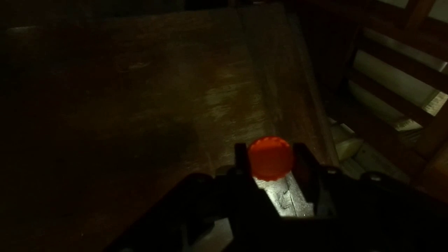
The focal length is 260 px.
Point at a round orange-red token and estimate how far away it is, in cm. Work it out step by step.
Position in the image: (270, 151)
Edges: (266, 136), (275, 180)
Size in the image = √((275 - 266)² + (180 - 136)²) = 45 px
Actual size ≈ 2.9 cm
Distance = focal length · actual size / size in the image = 260 · 2.9 / 45 = 16.8 cm
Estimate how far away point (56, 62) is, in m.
0.244
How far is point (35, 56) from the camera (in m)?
0.238
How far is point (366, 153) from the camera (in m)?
0.874
